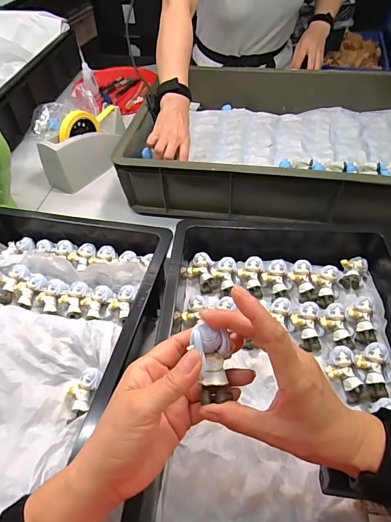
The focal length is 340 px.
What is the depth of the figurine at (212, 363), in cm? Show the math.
Edge pixels: (204, 323), (220, 403)
Actual size ≈ 6.5 cm
Apparent size = √((220 − 204)² + (403 − 323)²) = 82 px
Distance = focal length × actual size ÷ apparent size = 340 × 6.5 ÷ 82 = 27.0 cm
